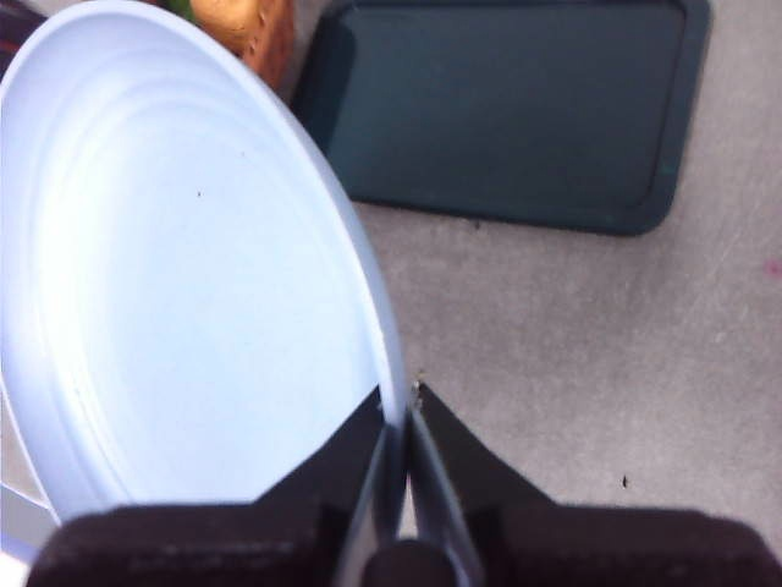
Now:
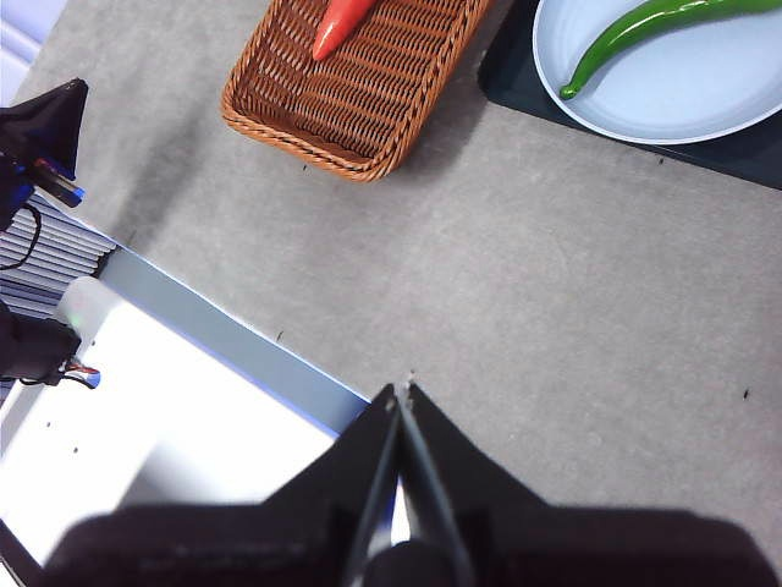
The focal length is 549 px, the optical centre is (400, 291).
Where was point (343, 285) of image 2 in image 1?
hidden
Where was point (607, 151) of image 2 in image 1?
[420, 225]
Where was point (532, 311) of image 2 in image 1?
hidden
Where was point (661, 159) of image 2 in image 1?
[476, 224]
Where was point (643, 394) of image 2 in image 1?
hidden
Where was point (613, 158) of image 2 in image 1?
[428, 231]
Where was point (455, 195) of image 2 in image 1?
hidden
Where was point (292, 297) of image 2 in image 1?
hidden
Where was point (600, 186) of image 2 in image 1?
[421, 265]
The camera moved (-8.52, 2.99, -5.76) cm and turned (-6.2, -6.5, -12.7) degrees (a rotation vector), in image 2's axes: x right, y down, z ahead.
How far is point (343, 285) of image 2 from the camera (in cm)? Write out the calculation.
Match in image 1: hidden, so can't triangulate
Estimated depth ≈ 46.4 cm
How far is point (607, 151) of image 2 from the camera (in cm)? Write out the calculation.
Match in image 1: (420, 225)
Lens distortion: small
With the camera's turn undone = (420, 225) rotated by (6.2, 6.5, 12.7) degrees = (505, 176)
Shift in x = 505 - 607 = -102 px
Pixels from centre = 505 - 400 = 105 px
Depth = (focal length · move right - pixels from centre · move ahead) / shift = (549 · (-8.52) - 105 · (-5.76)) / (-102) = (-4677.48 - (-604.8)) / (-102) = -4072.68 / (-102) = 39.9 cm
